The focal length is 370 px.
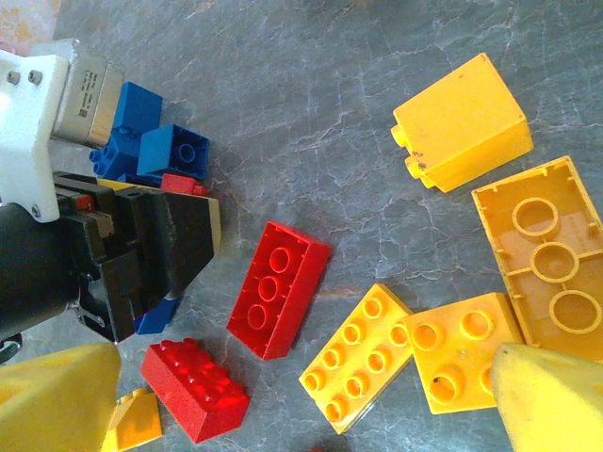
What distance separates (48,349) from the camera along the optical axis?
374mm

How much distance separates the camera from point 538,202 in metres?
0.12

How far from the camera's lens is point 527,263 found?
0.12 m

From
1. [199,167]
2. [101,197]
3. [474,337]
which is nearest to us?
[474,337]

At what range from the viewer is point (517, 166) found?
14.9 cm

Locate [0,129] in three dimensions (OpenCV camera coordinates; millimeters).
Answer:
(-126, -39, 151)

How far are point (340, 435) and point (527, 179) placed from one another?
13.9cm

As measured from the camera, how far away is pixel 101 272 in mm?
154

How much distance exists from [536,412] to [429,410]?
8.5 cm

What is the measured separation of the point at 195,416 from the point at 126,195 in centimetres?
11.8

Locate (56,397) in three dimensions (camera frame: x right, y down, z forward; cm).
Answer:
(-4.8, 3.4, 7.0)

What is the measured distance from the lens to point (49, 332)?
1.247 ft

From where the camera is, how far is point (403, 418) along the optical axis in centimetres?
15.8

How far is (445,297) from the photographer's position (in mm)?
157

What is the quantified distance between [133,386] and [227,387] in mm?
116

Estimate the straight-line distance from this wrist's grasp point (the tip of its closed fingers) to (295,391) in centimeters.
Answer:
11.3

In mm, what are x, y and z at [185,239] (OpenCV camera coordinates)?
(-63, 9, 194)

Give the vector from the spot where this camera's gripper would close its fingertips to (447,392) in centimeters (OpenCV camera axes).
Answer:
(4.4, 1.8, 2.1)

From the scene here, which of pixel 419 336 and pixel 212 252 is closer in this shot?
pixel 419 336

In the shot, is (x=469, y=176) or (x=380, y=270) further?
(x=380, y=270)

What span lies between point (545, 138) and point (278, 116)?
148 millimetres

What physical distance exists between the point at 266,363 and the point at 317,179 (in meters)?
0.11

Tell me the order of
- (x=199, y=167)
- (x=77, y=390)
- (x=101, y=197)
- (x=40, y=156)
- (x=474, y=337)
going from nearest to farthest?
(x=77, y=390) < (x=474, y=337) < (x=40, y=156) < (x=101, y=197) < (x=199, y=167)

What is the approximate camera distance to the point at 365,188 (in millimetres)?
188

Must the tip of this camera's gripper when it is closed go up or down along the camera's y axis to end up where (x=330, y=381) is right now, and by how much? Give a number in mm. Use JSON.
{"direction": "down", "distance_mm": 39}

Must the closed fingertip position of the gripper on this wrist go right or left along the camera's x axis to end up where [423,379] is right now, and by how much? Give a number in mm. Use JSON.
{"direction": "right", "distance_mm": 38}

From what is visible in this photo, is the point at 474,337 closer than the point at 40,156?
Yes
